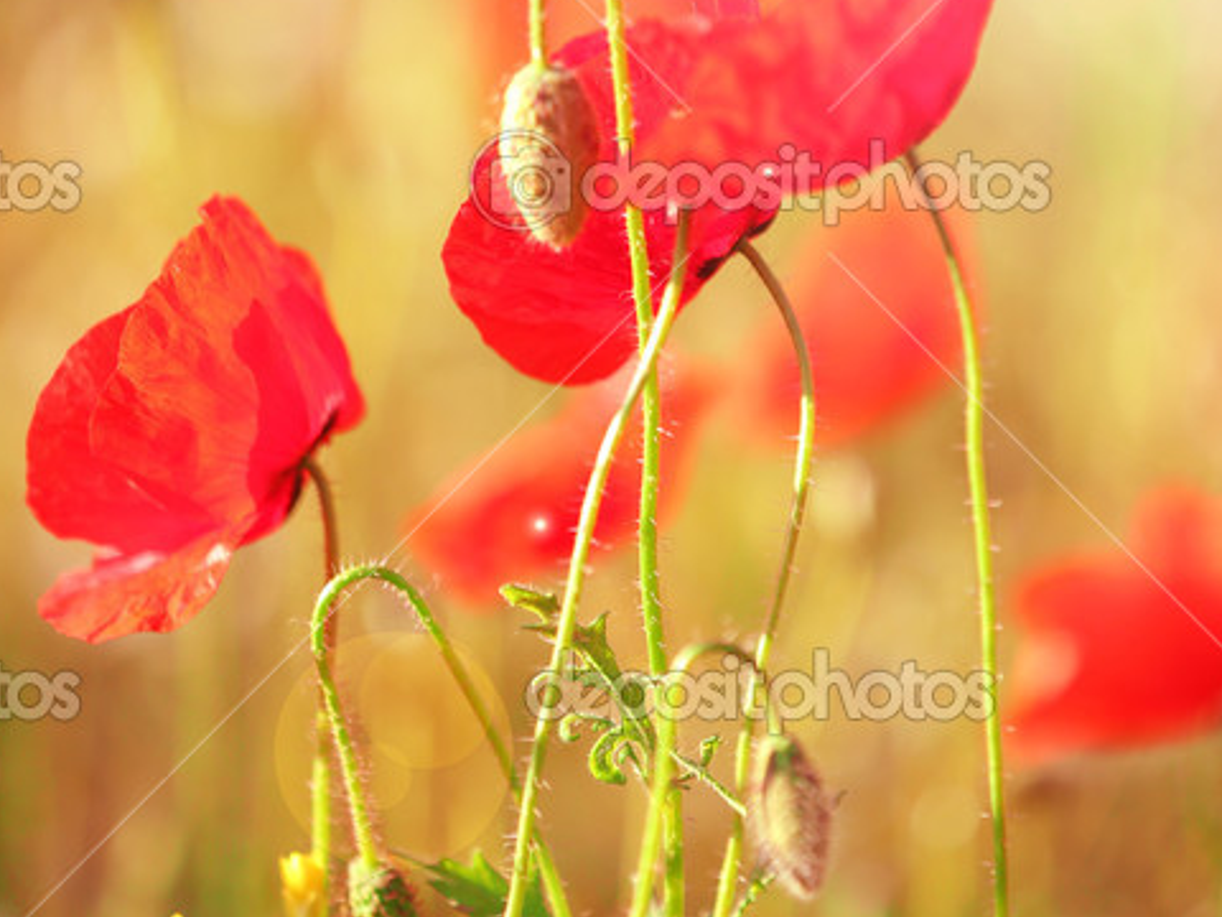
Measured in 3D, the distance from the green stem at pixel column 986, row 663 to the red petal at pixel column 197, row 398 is 3.6in.
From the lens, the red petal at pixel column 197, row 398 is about 15.5in away.
